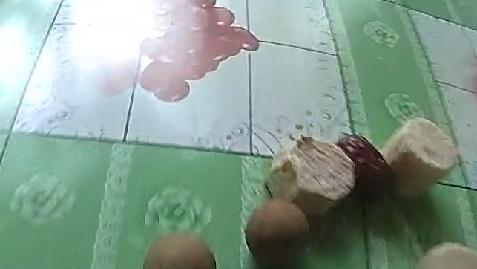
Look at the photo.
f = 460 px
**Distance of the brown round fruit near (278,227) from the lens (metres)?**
0.142

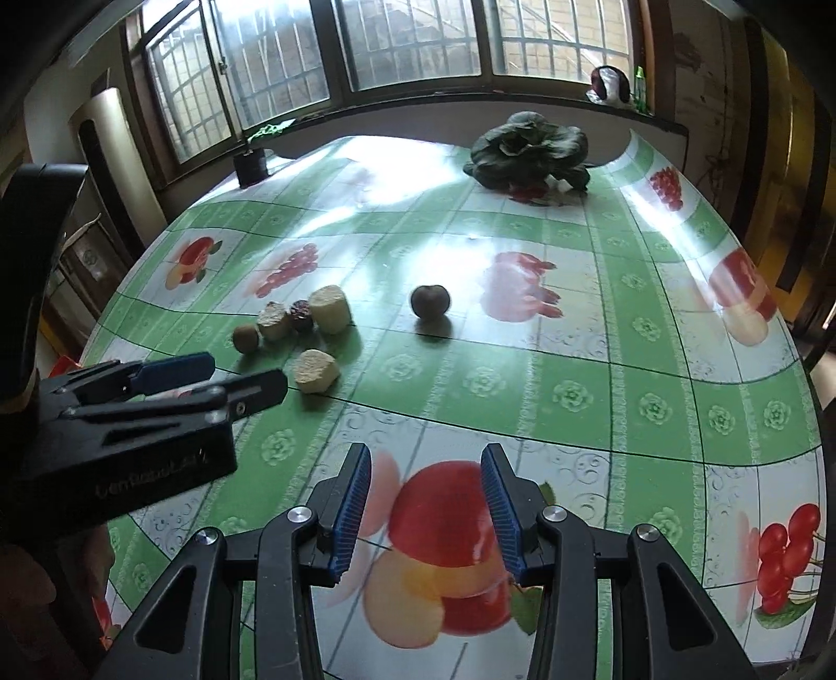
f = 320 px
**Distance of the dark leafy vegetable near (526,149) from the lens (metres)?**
0.315

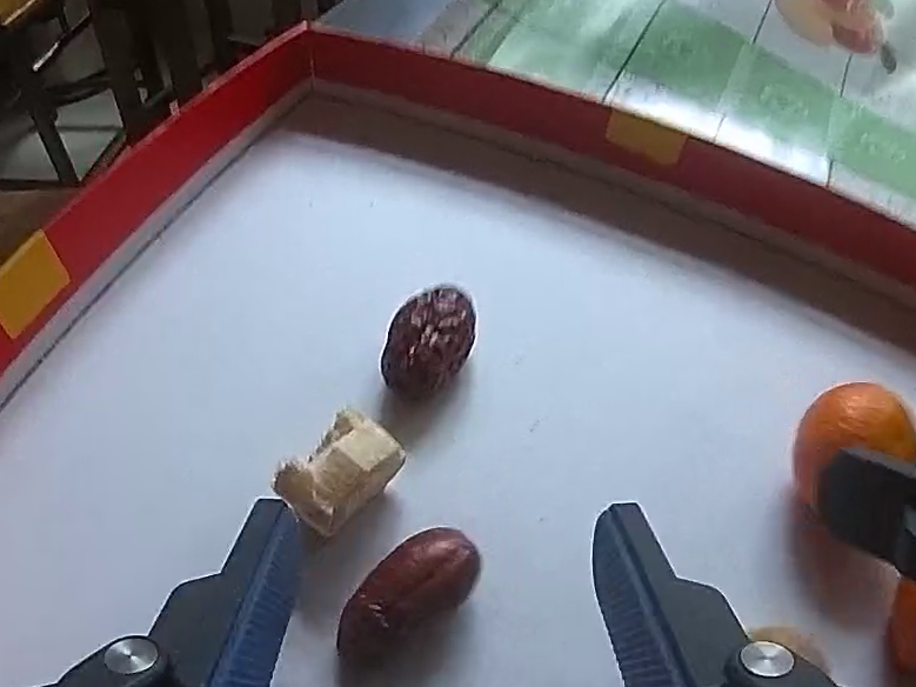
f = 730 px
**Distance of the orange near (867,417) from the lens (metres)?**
0.141

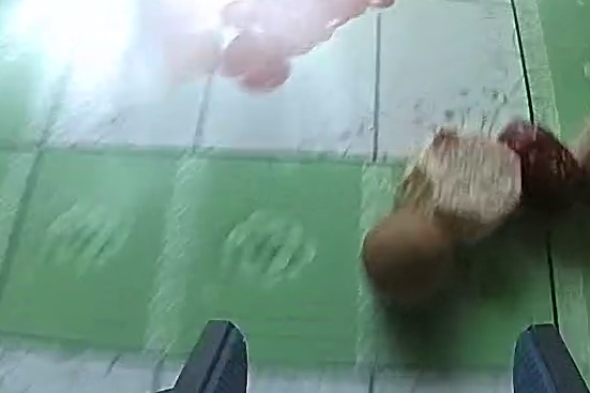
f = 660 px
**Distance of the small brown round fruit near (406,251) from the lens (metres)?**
0.144

